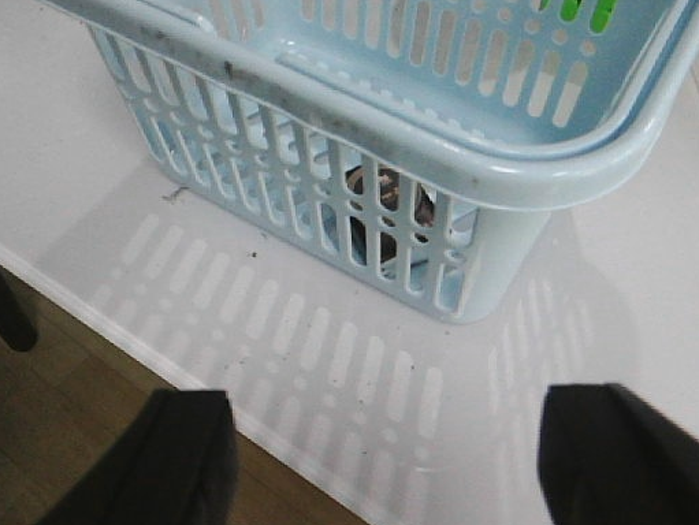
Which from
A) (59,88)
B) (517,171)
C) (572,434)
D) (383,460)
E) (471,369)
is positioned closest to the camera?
(572,434)

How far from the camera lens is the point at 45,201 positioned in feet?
1.510

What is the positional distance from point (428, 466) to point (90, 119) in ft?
1.125

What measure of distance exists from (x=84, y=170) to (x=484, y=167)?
0.333m

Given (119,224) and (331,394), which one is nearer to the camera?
(331,394)

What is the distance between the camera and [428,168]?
0.810ft

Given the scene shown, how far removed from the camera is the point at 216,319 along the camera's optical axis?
0.413 meters

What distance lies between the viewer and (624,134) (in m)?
0.246

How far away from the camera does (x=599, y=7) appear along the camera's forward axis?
15.34 inches

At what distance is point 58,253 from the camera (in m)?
0.438

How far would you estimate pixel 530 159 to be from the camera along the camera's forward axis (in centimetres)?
23.8

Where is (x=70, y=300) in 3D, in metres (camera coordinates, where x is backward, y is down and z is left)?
(-0.421, 0.023, 0.170)

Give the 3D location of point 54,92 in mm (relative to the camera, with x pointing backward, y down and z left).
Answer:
(-515, -128, 221)

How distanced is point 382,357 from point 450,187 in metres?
0.174

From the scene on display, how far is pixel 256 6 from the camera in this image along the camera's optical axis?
499mm

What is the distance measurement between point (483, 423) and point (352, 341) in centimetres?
9.0

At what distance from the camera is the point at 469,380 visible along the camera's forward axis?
392 millimetres

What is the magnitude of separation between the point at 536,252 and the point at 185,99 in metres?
0.239

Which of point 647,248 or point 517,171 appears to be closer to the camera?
point 517,171

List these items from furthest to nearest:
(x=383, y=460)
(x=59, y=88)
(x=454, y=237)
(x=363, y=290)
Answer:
(x=59, y=88), (x=363, y=290), (x=383, y=460), (x=454, y=237)

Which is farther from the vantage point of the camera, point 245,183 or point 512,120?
point 512,120

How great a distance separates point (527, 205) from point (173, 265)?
0.260 meters

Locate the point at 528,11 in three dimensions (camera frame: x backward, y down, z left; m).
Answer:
(-0.415, -0.156, -0.111)
